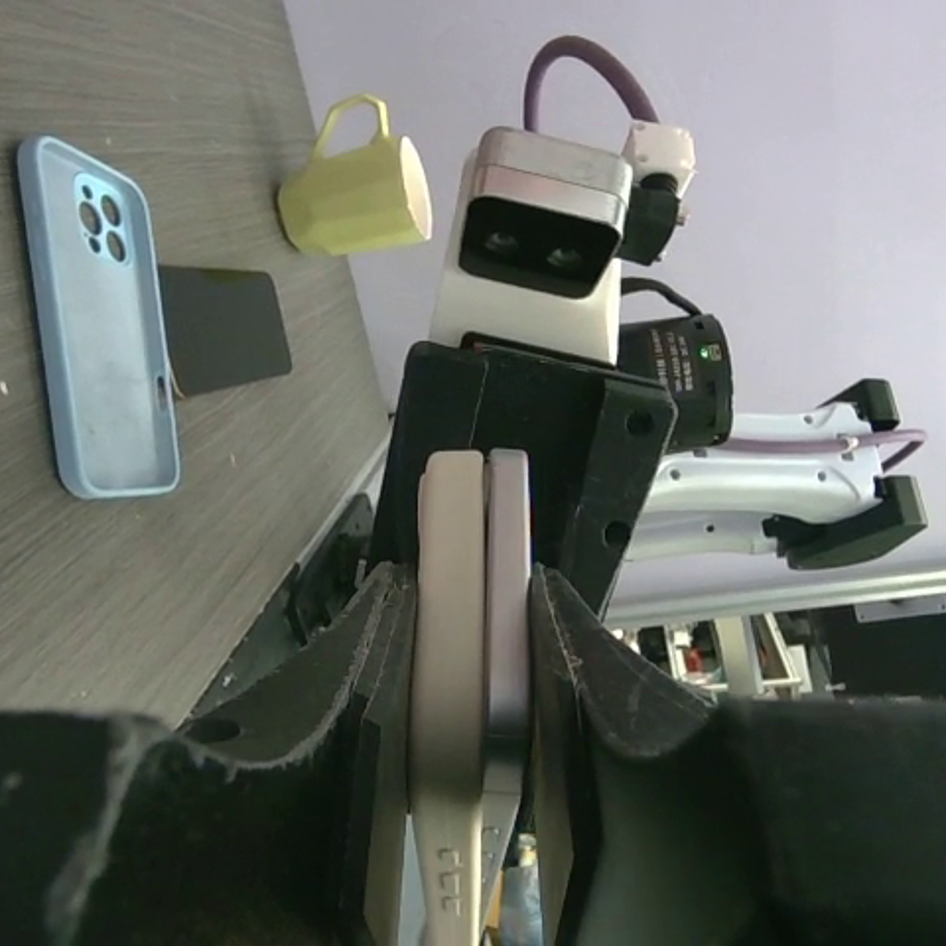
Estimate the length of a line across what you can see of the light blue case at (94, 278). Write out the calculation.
True span ≈ 16.6 cm
Edge pixels: (78, 151), (123, 495)
Apparent span = √((123 − 78)² + (495 − 151)²) = 347 px
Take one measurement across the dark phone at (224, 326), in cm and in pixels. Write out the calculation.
True span ≈ 7.4 cm
Edge pixels: (216, 271), (234, 384)
Apparent span = √((234 − 216)² + (384 − 271)²) = 114 px
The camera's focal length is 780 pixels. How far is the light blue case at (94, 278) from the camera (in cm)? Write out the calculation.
Distance from the camera = focal length × true span / apparent span = 780 × 16.6 / 347 = 37.3 cm
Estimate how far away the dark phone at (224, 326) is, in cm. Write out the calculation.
Distance from the camera = focal length × true span / apparent span = 780 × 7.4 / 114 = 50.6 cm
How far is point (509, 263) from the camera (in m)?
0.224
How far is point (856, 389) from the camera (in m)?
0.462
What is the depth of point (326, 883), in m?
0.066
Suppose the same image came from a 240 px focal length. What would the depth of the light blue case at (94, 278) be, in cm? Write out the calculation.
Distance from the camera = focal length × true span / apparent span = 240 × 16.6 / 347 = 11.5 cm
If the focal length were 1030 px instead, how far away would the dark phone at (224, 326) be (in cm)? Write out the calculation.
Distance from the camera = focal length × true span / apparent span = 1030 × 7.4 / 114 = 66.9 cm
